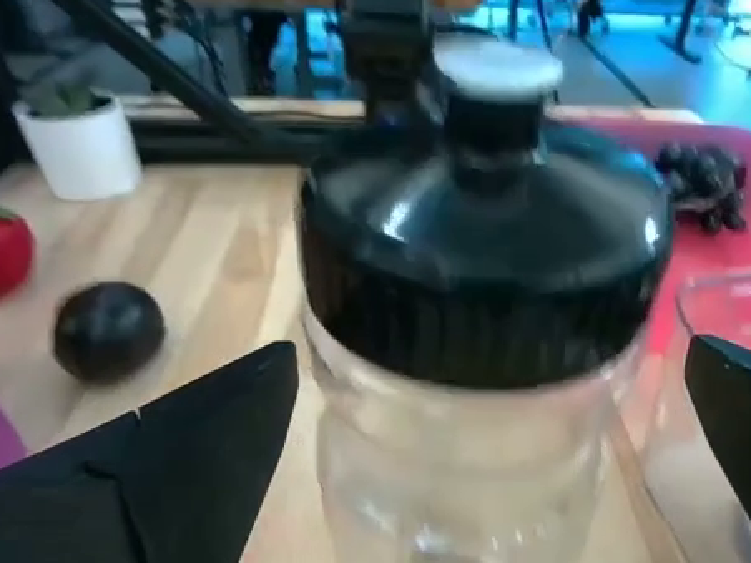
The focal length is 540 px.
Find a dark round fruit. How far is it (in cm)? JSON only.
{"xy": [108, 337], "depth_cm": 29.2}
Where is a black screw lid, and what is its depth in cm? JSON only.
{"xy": [417, 286], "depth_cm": 7.8}
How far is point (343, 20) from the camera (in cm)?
46.7
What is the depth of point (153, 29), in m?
1.474
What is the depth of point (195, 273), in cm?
39.8
